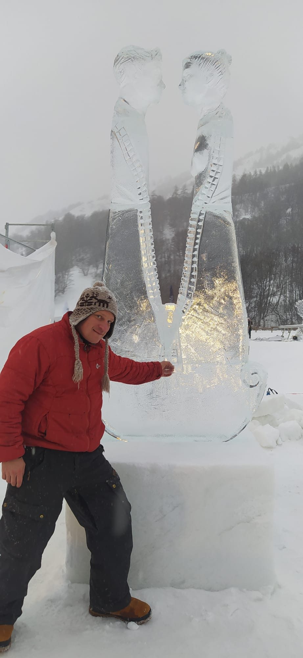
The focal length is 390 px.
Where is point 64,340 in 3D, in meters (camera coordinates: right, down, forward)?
(-0.26, 0.04, 1.18)

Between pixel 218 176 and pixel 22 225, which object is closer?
pixel 218 176

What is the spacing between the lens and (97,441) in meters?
1.27

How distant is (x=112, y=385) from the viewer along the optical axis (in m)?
1.68

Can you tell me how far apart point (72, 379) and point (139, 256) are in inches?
29.4

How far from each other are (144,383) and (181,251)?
16.5 feet

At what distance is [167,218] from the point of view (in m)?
11.7

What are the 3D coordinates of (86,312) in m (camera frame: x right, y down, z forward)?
(-0.20, -0.05, 1.18)

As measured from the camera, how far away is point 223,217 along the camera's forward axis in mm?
1702

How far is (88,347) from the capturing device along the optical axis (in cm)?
124

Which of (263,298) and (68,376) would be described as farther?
(263,298)

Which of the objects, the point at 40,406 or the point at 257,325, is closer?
the point at 40,406

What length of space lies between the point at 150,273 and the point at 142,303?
0.14 m

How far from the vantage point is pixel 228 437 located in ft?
5.53

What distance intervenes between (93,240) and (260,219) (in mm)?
8887

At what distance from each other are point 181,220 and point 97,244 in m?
4.48

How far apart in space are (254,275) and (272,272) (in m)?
0.78

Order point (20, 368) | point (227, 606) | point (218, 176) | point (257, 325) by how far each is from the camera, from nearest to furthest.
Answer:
point (20, 368) → point (227, 606) → point (218, 176) → point (257, 325)

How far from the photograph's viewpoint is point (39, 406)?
45.1 inches

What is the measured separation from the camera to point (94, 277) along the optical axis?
15.4 m

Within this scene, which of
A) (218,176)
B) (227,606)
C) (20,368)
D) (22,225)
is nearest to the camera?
(20,368)

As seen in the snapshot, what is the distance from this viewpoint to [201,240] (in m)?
1.70

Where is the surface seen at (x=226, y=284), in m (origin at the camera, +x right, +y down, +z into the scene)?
(0.32, -0.19, 1.67)
